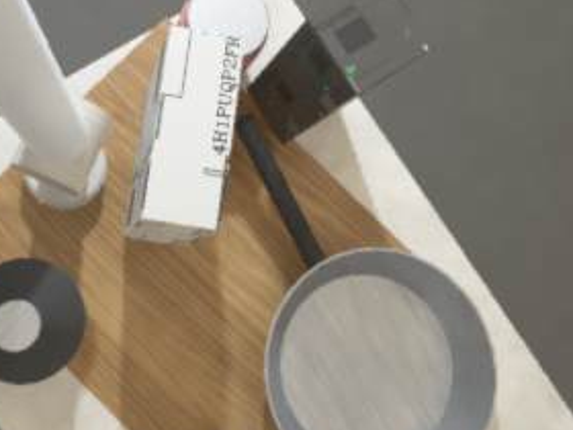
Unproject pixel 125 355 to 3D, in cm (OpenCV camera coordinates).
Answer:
(-16.3, 14.2, 77.2)

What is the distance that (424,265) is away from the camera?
2.696 feet

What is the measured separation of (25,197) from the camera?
757 millimetres

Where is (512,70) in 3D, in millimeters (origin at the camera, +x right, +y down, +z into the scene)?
(505, -331, 1781)

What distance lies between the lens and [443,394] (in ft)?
2.80

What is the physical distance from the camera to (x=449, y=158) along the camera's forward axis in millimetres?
1718

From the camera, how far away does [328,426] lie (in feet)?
2.68

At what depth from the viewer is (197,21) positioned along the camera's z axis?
692 mm

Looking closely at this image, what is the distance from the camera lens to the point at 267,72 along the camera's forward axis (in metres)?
0.75

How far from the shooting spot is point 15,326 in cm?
45.4

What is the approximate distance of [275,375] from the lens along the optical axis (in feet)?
2.59

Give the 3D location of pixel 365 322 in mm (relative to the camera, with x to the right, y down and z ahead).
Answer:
(80, 111, 839)
